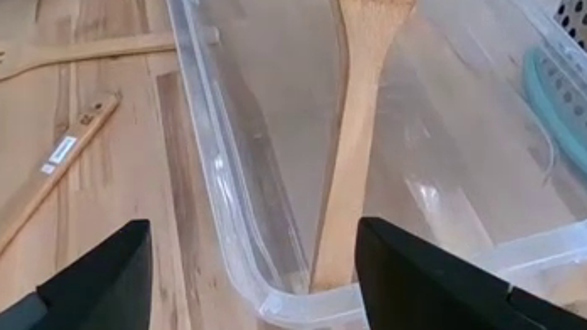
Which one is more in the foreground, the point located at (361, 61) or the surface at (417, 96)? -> point located at (361, 61)
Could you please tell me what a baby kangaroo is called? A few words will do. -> It's called a joey.
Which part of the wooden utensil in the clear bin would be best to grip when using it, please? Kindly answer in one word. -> Handle
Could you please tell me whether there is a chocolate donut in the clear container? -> No, there is no chocolate donut in the container.
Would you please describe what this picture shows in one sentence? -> A black two-fingered gripper is positioned over the edge of a clear plastic bin holding a wooden utensil, with more wooden utensils lying on the wooden surface to the left.
